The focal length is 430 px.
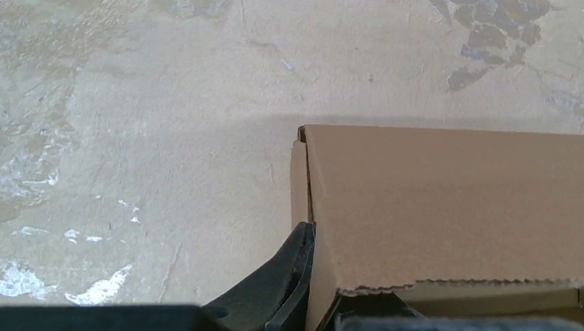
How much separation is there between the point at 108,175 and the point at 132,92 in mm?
47

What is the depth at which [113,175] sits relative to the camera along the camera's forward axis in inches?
9.31

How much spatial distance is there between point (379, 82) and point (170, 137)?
0.422 ft

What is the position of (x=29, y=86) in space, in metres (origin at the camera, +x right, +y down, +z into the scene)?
(-0.138, -0.042, 0.243)

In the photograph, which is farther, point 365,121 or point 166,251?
point 365,121

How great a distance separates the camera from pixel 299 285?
9.0 centimetres

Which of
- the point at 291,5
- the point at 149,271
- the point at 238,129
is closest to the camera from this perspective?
the point at 149,271

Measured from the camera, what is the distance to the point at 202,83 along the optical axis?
0.253m

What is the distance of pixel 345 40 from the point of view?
0.882 ft

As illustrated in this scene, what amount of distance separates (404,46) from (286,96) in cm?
8.7

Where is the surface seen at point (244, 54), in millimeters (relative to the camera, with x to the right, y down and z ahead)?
(-27, -67, 260)

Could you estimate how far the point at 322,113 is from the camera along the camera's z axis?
0.256 meters

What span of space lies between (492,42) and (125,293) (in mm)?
272

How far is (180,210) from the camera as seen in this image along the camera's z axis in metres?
0.235

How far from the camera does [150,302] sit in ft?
0.757

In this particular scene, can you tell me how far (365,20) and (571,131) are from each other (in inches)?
6.32

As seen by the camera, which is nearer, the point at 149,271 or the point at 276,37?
the point at 149,271

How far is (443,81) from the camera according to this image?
269mm

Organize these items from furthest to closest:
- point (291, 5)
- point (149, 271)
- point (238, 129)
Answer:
point (291, 5) > point (238, 129) > point (149, 271)

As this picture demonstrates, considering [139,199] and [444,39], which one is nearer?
[139,199]

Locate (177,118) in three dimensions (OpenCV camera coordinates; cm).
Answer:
(-6.3, -2.6, 24.7)

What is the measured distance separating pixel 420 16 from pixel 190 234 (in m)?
0.201

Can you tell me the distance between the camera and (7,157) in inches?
9.20
